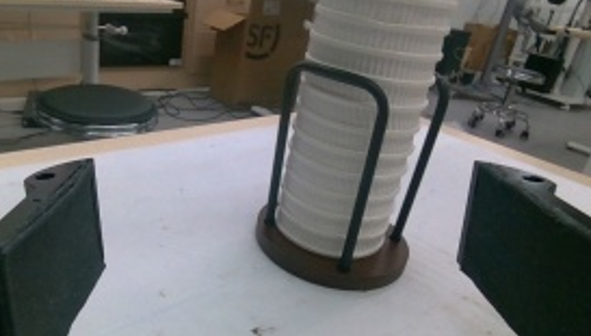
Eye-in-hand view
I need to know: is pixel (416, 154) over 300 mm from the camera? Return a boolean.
True
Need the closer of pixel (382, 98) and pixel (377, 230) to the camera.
Pixel (382, 98)
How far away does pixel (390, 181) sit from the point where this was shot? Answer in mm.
About 297 mm
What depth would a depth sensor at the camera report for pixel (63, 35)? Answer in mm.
About 1997 mm
